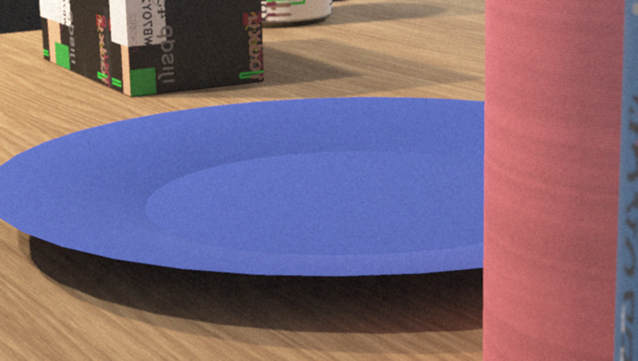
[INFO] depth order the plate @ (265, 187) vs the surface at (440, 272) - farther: the plate @ (265, 187)
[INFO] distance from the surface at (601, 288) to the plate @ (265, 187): 205 millimetres
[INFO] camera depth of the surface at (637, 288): 164 millimetres
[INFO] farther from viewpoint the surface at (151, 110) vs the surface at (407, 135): the surface at (151, 110)
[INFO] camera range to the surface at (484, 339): 303 millimetres
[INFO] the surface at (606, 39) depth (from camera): 253 millimetres
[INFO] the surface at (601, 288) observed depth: 265 millimetres
